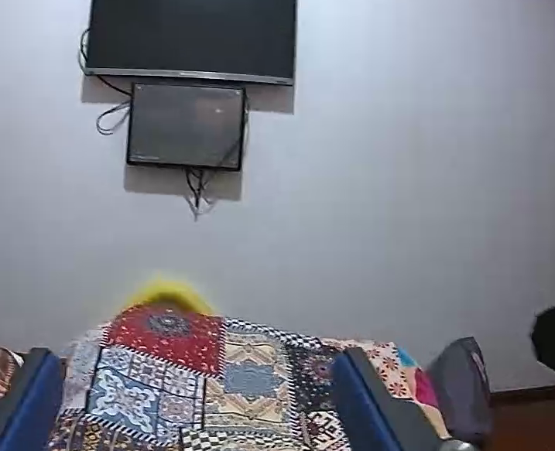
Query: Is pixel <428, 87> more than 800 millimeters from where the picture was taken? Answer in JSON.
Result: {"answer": true}
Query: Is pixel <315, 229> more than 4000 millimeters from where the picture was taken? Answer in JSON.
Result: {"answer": false}
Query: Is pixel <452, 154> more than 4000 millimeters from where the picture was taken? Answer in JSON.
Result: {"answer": false}
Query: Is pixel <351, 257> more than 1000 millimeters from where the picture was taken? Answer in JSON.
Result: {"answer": true}
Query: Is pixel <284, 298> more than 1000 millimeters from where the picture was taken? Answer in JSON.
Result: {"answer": true}
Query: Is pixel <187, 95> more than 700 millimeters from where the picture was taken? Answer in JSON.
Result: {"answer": true}
